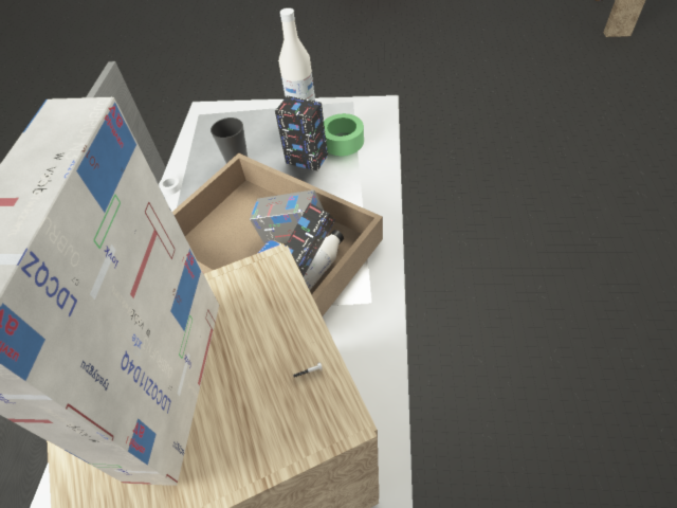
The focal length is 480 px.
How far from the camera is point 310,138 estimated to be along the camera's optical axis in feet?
3.67

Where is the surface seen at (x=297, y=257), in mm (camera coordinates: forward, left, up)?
(838, 71, -6)

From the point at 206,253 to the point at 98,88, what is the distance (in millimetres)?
592

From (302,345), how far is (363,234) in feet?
1.49

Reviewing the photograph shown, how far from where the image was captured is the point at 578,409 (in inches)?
58.55

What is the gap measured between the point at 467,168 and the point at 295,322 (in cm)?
179.4

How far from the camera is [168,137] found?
2.48 metres

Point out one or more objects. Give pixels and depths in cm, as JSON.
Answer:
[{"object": "cup", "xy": [231, 143], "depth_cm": 114.3}, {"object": "box", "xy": [98, 296], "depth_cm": 33.5}]

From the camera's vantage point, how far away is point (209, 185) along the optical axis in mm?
1092

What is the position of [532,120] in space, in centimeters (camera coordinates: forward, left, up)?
(235.0, -94.9, 65.5)

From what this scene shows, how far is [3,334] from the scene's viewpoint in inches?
9.85

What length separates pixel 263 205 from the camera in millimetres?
999

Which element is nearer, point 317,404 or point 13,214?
point 13,214

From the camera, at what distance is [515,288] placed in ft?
5.81

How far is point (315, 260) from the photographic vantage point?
0.95 meters

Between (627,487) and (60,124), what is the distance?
160.7 cm

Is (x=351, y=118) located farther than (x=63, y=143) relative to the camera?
Yes

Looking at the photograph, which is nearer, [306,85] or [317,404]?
[317,404]
